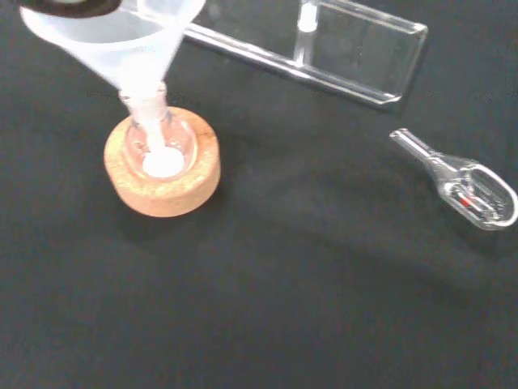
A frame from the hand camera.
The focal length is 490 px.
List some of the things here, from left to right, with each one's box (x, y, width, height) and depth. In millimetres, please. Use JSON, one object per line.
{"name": "round-bottom glass flask", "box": [120, 82, 77, 100], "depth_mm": 340}
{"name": "clear plastic tray", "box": [185, 0, 242, 105], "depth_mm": 442}
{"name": "glass spoon-shaped vessel", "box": [390, 129, 128, 101], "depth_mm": 363}

